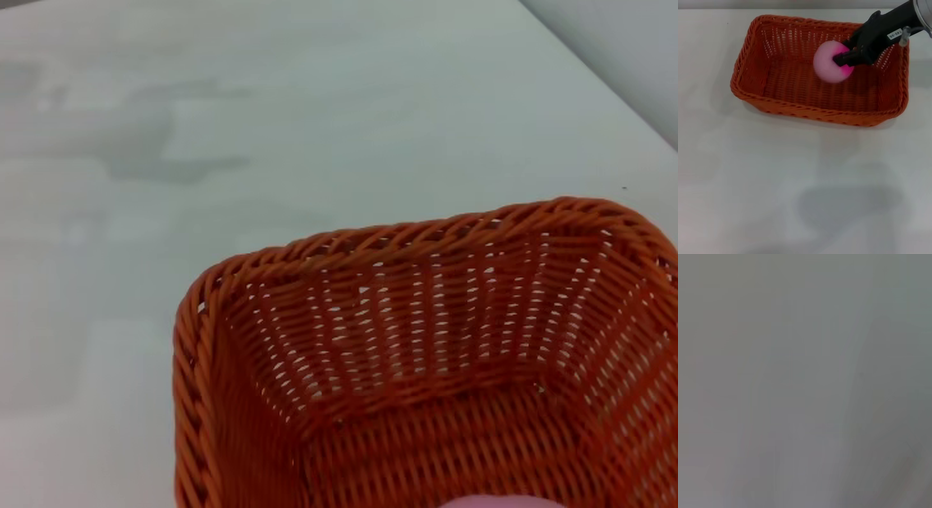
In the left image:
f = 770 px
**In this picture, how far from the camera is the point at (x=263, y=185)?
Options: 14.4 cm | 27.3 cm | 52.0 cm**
52.0 cm

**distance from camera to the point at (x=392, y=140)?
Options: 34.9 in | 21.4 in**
21.4 in

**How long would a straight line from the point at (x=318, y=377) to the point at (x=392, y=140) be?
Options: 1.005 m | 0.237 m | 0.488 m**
0.237 m

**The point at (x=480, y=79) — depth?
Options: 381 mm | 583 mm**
583 mm

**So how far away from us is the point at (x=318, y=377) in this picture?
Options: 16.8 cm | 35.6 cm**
35.6 cm

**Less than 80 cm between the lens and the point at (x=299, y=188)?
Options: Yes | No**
Yes

